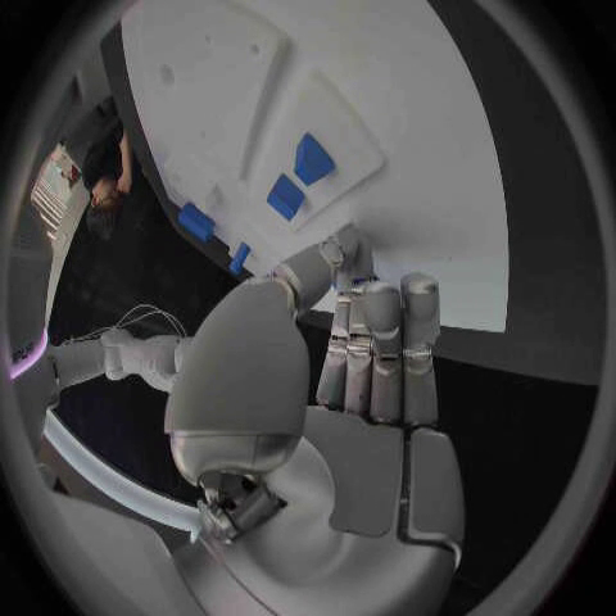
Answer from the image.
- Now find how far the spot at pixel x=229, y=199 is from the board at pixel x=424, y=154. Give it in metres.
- 0.202m
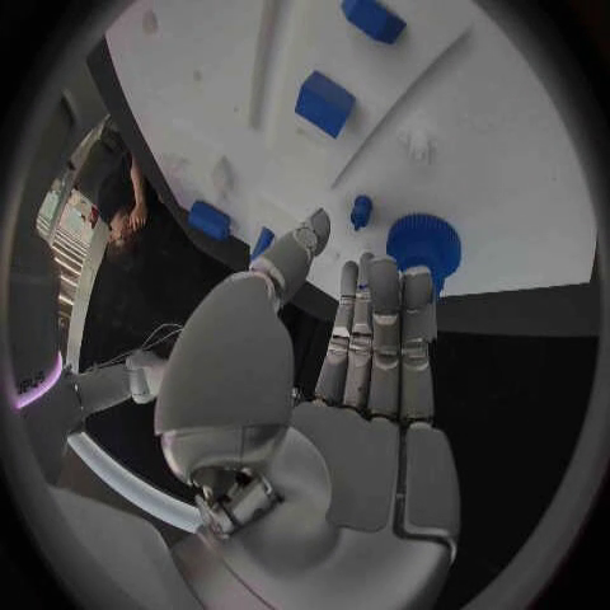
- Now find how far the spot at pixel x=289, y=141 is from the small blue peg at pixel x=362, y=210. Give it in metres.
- 0.063m
